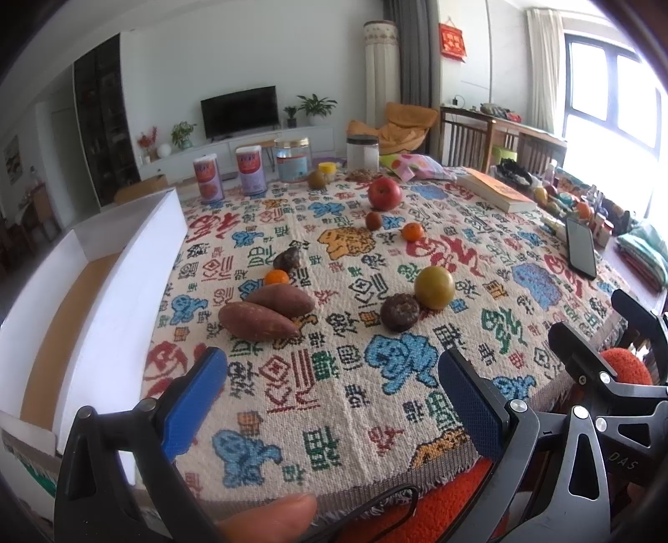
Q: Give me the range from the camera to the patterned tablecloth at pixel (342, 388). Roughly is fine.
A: ~9 inches
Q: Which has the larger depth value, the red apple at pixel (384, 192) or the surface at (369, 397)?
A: the red apple at pixel (384, 192)
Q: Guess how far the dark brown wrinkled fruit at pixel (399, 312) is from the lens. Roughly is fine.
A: ~10 inches
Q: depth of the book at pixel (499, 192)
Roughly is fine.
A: ~20 inches
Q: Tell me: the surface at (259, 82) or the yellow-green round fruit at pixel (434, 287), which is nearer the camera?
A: the yellow-green round fruit at pixel (434, 287)
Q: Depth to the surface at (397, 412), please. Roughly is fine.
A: ~8 inches
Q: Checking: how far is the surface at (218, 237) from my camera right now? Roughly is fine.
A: ~18 inches
